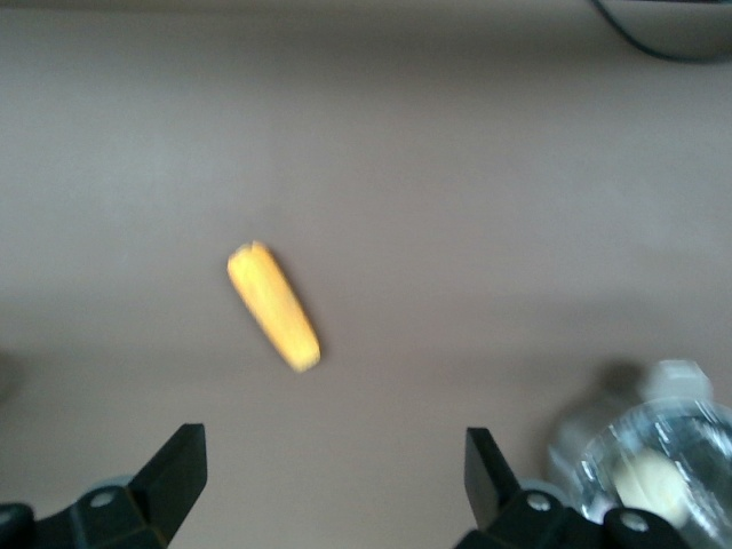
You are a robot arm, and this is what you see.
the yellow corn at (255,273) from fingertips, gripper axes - Left: 11.4 cm, up: 2.3 cm, forward: 34.4 cm.
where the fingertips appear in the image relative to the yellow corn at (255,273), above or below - Below.
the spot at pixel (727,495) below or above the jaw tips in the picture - Below.
